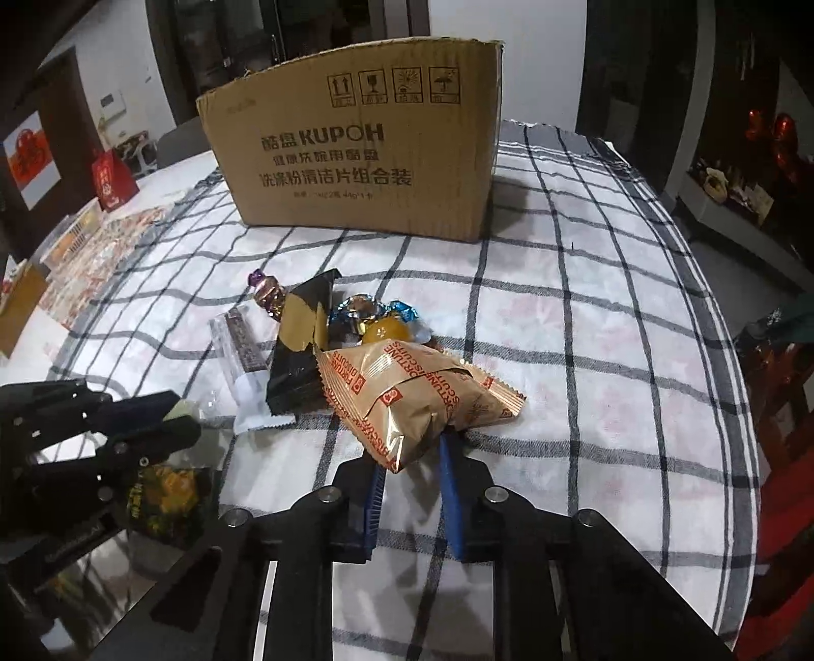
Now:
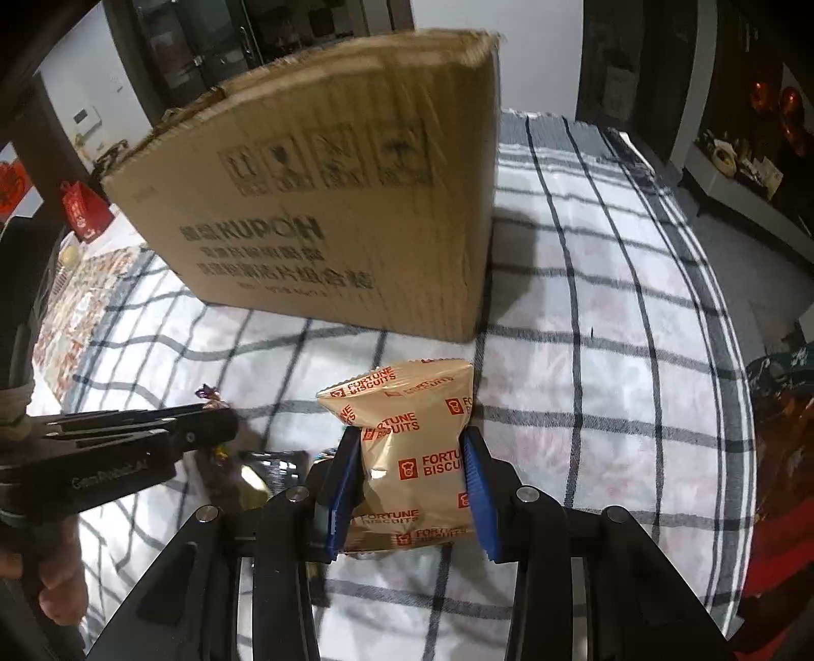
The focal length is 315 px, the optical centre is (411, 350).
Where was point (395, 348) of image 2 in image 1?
[417, 246]
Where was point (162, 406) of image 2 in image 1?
[193, 300]
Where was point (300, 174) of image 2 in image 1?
[381, 93]
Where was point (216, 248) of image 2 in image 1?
[289, 155]
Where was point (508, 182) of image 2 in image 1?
[505, 162]
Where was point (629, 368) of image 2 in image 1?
[605, 270]
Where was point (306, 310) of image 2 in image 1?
[347, 220]
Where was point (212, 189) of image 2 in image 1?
[310, 102]
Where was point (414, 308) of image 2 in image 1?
[438, 203]
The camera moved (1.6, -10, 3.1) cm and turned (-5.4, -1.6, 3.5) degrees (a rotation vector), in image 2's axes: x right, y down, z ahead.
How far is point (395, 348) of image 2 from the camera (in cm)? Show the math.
In image 1: (417, 246)
Lens distortion: small
Without the rotation = (417, 246) rotated by (5.4, 1.6, -3.5) degrees = (419, 211)
Disparity in y = 211 − 348 = -137 px
Pixels from centre = 211 − 350 = -139 px
Depth = (focal length × move down − pixels from centre × move ahead) ÷ disparity = (315 × (-10) − (-139) × 3.1) ÷ (-137) = (-3150 − (-430.9)) ÷ (-137) = -2719.1 ÷ (-137) = 19.8 cm
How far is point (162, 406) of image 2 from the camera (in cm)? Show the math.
In image 1: (193, 300)
Lens distortion: too large to triangulate
Depth ≈ 19.2 cm
